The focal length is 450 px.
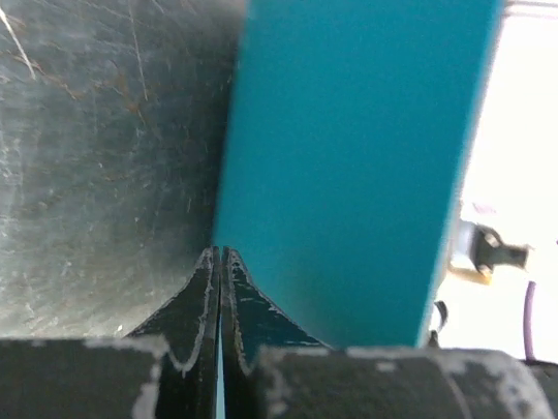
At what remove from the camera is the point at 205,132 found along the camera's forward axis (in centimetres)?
38.0

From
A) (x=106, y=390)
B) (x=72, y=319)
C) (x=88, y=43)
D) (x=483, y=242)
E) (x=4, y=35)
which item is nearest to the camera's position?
(x=106, y=390)

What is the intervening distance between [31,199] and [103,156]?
0.057 metres

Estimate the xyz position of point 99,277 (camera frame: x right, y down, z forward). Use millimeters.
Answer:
(-133, 51, 319)

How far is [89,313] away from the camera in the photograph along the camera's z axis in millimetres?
323

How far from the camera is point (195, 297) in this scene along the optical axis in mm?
97

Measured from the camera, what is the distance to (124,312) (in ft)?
1.184

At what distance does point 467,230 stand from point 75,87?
0.248m

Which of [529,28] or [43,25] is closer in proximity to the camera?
[43,25]

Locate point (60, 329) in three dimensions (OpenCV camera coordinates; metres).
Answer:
(-0.154, 0.085, 0.300)

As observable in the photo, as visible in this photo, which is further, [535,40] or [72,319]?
[535,40]

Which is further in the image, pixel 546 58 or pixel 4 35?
pixel 546 58

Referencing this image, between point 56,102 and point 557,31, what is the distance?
33.41 inches

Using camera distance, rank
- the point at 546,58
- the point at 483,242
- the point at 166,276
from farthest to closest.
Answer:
the point at 546,58, the point at 166,276, the point at 483,242

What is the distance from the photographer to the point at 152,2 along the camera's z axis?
281 mm

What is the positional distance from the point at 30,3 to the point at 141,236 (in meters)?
0.187

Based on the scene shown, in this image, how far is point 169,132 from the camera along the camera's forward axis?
1.111 ft

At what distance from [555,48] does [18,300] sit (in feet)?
2.906

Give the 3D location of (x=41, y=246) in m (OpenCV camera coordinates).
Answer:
(-0.148, 0.023, 0.264)

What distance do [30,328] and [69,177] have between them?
0.103 metres

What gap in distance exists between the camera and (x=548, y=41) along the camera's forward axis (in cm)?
80.4

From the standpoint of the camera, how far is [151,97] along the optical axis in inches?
12.11

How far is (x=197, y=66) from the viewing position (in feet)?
1.123
